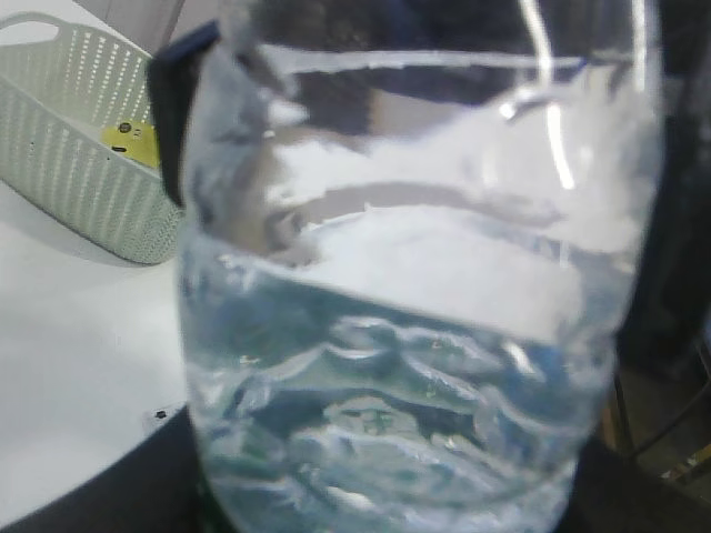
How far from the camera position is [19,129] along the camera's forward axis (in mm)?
385

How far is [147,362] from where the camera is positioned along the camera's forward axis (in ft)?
1.225

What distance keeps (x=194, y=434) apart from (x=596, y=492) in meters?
0.057

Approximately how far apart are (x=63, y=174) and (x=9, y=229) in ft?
0.185

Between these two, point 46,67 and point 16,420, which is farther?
point 46,67

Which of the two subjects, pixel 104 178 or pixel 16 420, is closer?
pixel 16 420

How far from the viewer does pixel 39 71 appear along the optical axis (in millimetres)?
464

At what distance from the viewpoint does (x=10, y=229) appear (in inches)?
15.61

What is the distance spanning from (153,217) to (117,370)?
11.0 cm

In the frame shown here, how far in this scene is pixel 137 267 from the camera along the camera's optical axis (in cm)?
43.1

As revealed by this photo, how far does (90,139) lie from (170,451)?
13.52 inches

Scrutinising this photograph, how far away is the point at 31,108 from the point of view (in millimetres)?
372

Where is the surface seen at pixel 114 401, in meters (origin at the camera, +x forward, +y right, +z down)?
(0.341, -0.150, 0.094)

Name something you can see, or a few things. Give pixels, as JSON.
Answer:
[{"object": "bottle", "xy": [411, 333]}]

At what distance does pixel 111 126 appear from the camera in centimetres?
52.5

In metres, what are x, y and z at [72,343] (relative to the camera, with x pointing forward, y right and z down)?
(0.355, -0.183, 0.061)

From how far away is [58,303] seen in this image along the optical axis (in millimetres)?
372

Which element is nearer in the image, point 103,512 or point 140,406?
point 103,512
